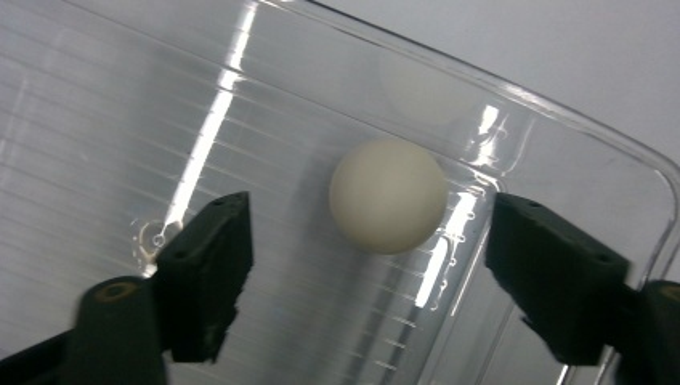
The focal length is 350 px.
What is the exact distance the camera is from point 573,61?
149mm

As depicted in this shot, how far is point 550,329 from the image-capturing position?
77mm

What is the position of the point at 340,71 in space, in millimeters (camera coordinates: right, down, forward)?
(0, -52, 148)

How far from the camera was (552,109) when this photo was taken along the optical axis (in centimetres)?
15.1

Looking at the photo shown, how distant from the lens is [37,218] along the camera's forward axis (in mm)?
150

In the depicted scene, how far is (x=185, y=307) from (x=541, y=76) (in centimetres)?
16.0

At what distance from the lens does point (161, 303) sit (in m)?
0.066

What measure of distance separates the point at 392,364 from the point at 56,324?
0.150 metres

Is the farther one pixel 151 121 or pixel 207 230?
pixel 151 121

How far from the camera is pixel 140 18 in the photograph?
0.146 metres

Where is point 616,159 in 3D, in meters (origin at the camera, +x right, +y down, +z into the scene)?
(0.122, -0.015, 0.153)

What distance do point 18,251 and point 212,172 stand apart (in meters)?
0.093

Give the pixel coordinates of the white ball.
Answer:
(388, 196)

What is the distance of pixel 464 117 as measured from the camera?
0.493 feet

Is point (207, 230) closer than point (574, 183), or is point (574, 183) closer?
point (207, 230)

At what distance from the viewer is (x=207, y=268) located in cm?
6.9

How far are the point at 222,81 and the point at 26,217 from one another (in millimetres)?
104
